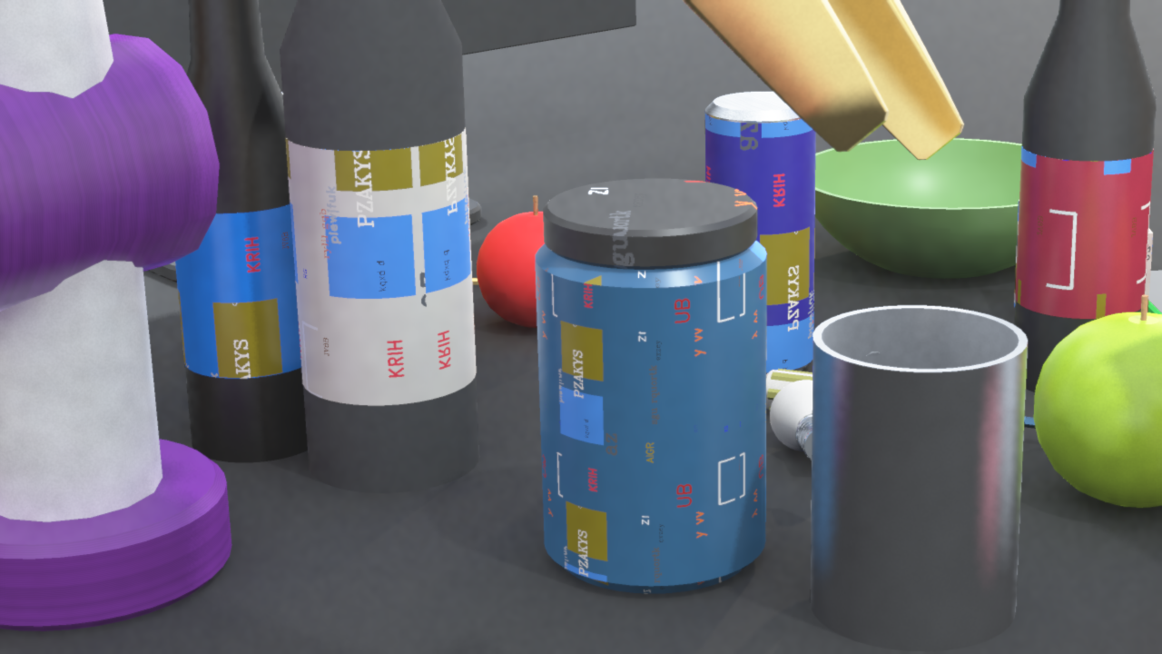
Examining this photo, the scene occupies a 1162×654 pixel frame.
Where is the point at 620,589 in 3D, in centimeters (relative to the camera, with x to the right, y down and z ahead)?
(1.5, 10.0, 78.2)

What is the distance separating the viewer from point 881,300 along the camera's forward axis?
44.40 inches

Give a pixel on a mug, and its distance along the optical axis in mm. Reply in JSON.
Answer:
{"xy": [916, 475], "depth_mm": 710}

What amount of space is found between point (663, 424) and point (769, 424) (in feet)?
0.671

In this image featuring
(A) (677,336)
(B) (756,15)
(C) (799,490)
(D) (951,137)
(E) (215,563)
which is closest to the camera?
(B) (756,15)

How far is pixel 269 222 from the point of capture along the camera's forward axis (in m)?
0.891

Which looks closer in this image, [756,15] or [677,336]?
[756,15]

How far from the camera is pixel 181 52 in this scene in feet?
4.032

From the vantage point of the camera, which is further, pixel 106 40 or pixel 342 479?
pixel 342 479

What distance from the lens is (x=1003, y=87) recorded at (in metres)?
1.666

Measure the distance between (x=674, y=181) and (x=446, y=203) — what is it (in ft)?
0.354

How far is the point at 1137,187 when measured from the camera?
945 mm

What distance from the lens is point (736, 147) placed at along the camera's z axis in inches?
38.26

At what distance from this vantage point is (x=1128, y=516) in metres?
0.839

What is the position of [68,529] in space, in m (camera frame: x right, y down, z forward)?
(-0.191, 0.075, 0.766)

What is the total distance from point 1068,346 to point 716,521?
0.174 metres

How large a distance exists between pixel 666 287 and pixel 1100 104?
292 millimetres

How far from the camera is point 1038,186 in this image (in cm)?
95.3

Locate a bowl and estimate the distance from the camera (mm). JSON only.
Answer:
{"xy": [923, 184], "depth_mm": 1258}
